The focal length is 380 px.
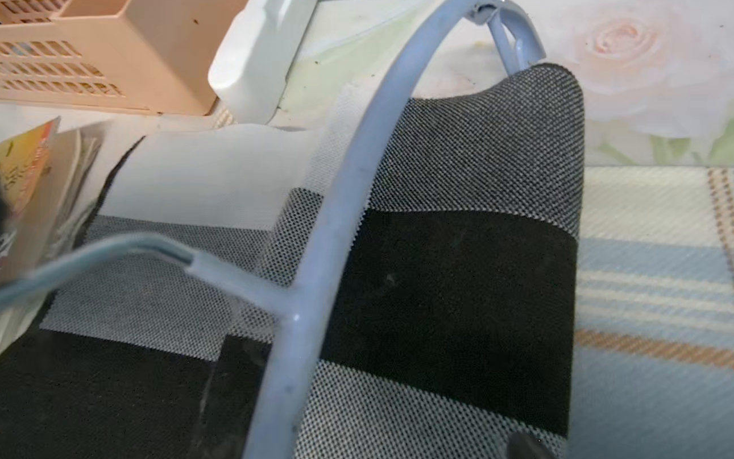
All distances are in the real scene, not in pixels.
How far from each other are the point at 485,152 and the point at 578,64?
0.118 metres

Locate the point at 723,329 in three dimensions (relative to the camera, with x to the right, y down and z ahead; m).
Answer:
(0.150, 0.039, 0.160)

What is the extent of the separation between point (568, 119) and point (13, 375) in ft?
1.094

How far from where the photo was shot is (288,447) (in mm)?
71

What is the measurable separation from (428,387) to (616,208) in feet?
0.430

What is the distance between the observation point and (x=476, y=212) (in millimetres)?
170

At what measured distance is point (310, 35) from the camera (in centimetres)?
32.9

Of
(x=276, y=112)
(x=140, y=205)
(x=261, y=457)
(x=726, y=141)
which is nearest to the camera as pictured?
(x=261, y=457)

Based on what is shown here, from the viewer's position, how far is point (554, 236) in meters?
0.159

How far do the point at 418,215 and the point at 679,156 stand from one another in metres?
0.145

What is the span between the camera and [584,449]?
0.522ft

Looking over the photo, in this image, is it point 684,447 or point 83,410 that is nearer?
point 684,447

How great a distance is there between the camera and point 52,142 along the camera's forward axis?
1.083 ft

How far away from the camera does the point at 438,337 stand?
15.7cm

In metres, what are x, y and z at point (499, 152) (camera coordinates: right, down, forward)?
(0.062, -0.033, 0.180)

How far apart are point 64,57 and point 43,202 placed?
10.9cm

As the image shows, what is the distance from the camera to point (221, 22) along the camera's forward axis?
0.311 meters

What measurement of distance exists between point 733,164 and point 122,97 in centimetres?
42.7

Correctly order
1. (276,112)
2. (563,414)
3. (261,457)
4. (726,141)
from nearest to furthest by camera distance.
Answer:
1. (261,457)
2. (563,414)
3. (726,141)
4. (276,112)

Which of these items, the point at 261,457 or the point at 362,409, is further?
the point at 362,409

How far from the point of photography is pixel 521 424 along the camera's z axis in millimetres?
141

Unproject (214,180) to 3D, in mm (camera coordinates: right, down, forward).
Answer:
(-103, -31, 259)

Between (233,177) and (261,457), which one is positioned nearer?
(261,457)
